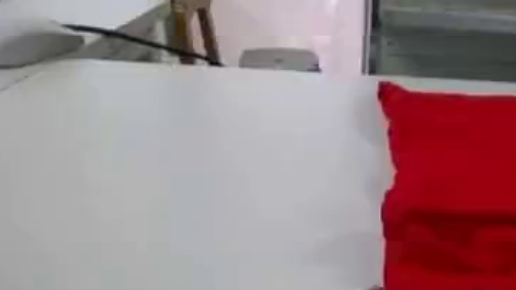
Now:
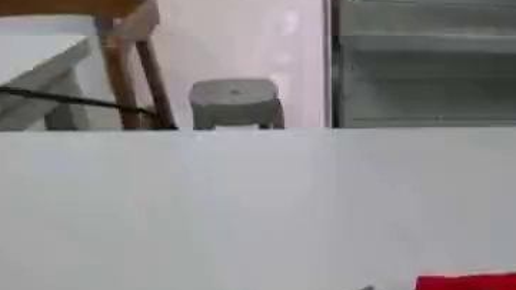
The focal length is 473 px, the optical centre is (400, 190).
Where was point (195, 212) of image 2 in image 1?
[268, 117]
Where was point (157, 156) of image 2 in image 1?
[237, 83]
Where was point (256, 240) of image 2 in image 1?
[312, 136]
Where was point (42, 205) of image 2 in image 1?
[162, 106]
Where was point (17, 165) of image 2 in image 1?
[139, 82]
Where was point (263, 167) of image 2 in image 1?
[316, 95]
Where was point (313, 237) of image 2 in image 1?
[352, 138]
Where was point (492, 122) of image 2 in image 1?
out of view
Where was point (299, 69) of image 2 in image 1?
[340, 44]
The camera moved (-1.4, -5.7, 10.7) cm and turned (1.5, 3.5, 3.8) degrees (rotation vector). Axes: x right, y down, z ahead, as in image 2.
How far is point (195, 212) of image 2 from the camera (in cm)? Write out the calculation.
Same point in image 1: (268, 117)
Lens distortion: small
Corrected for the turn = (268, 117) rotated by (-1.5, -3.5, -3.8) degrees = (233, 138)
Disparity in y = 138 − 212 = -74 px
Pixels from centre = 138 − 190 = -52 px
Depth = (focal length × move down − pixels from centre × move ahead) ÷ disparity = (473 × (-5.7) − (-52) × 10.7) ÷ (-74) = (-2696.1 − (-556.4)) ÷ (-74) = -2139.7 ÷ (-74) = 28.9 cm
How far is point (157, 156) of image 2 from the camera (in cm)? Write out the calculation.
Same point in image 1: (237, 83)
Lens distortion: small
Corrected for the turn = (237, 83) rotated by (-1.5, -3.5, -3.8) degrees = (198, 106)
Disparity in y = 106 − 156 = -50 px
Pixels from centre = 106 − 190 = -84 px
Depth = (focal length × move down − pixels from centre × move ahead) ÷ disparity = (473 × (-5.7) − (-84) × 10.7) ÷ (-50) = (-2696.1 − (-898.8)) ÷ (-50) = -1797.3 ÷ (-50) = 35.9 cm
